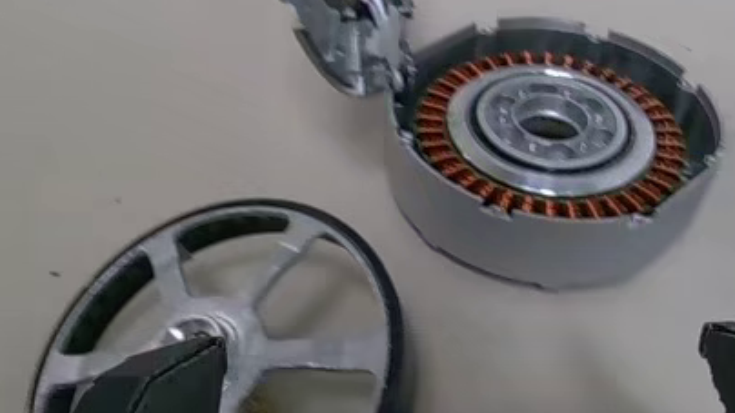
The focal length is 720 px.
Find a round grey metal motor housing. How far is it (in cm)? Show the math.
Position in the image: (523, 235)
Edge pixels: (394, 114), (704, 192)
Size in pixels = √((704 - 394)² + (192 - 114)²) = 320 px
True size ≈ 8.4 cm
Depth = focal length × true size / size in pixels = 720 × 8.4 / 320 = 18.9 cm
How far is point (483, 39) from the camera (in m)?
0.21
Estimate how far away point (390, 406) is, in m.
0.13
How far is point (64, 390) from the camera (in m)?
0.15
